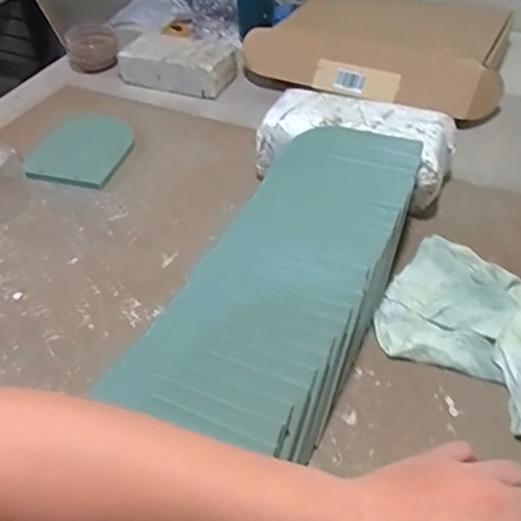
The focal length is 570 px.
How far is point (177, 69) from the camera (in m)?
1.04
